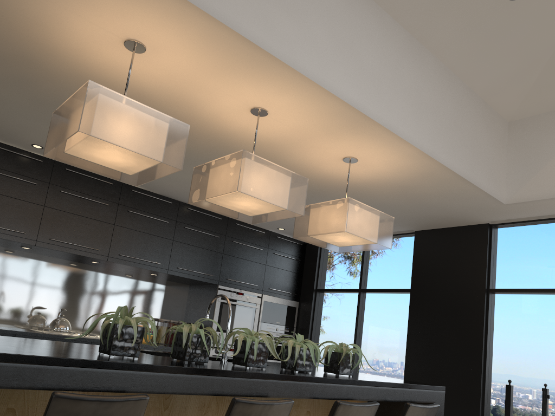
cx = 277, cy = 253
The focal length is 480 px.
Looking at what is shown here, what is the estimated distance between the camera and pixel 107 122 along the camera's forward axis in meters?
2.25

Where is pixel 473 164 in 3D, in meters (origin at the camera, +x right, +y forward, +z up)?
(1.65, 4.03, 0.75)

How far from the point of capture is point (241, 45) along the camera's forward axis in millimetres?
2535

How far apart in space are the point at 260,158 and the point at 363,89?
33.6 inches

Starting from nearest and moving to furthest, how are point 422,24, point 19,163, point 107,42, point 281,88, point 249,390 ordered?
point 249,390, point 107,42, point 281,88, point 422,24, point 19,163

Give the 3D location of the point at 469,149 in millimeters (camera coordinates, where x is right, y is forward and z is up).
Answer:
(1608, 4003, 876)

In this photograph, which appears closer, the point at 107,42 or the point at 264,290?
the point at 107,42

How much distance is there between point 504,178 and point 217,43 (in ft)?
10.2

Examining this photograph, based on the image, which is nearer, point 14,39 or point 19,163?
point 14,39

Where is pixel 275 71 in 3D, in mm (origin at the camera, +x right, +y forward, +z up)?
(-11, 2732, 1043)

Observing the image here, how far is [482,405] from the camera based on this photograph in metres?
4.71

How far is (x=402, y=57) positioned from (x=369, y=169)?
2.99ft

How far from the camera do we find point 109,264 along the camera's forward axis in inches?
210

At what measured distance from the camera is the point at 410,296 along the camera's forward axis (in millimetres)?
5540

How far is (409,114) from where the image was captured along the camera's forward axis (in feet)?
11.3

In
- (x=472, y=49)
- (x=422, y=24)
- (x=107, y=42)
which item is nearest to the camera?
(x=107, y=42)

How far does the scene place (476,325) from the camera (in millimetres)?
4879

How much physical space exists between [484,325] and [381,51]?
9.74 feet

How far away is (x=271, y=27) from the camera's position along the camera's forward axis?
102 inches

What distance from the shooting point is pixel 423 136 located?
3.54 m

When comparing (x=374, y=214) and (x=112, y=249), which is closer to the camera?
(x=374, y=214)

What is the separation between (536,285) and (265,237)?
3.32 m

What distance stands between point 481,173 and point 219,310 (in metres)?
3.39
